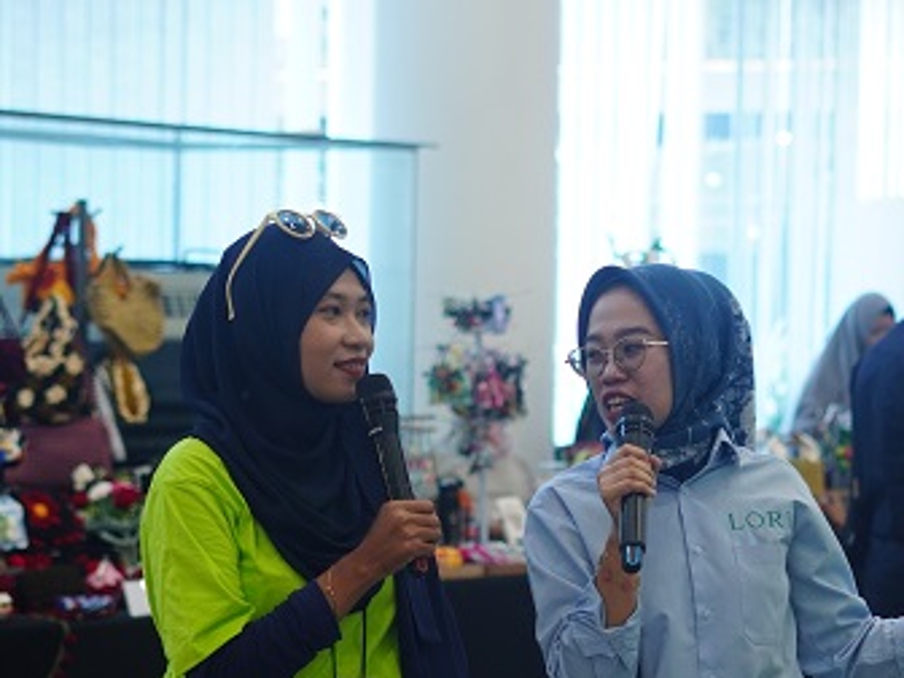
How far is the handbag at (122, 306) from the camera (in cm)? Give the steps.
Opposite edges: (127, 264), (127, 354)
Physical size ~ 22.8 cm
Size in the image = 354 - 264 = 90 px
Focal length ~ 3360 px
Distance from the camera = focal length * physical size / size in the image = 3360 * 22.8 / 90 = 851.2 cm
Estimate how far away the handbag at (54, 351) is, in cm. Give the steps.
Opposite edges: (48, 297), (57, 424)
Physical size ~ 31.6 cm
Size in the image = sqrt((57 - 48)**2 + (424 - 297)**2) = 127 px
Distance from the camera = focal length * physical size / size in the image = 3360 * 31.6 / 127 = 836.0 cm
